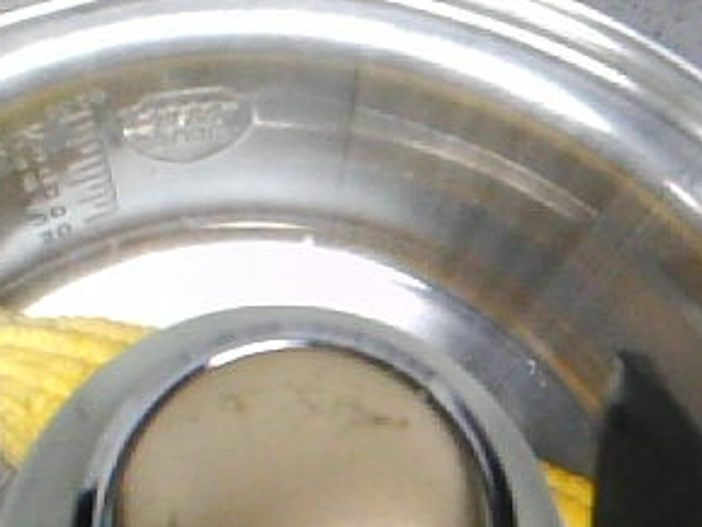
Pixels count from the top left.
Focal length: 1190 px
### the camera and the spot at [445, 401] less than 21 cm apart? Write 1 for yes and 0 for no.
1

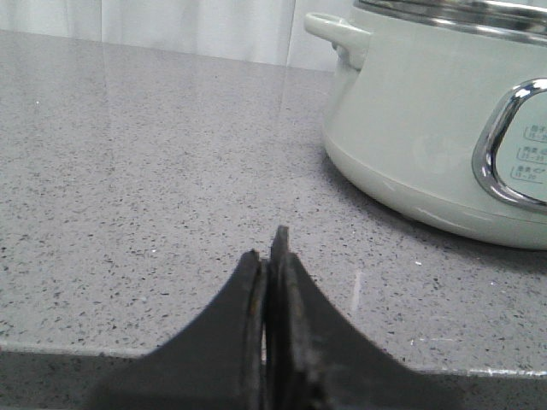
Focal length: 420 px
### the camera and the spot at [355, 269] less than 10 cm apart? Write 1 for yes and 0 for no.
0

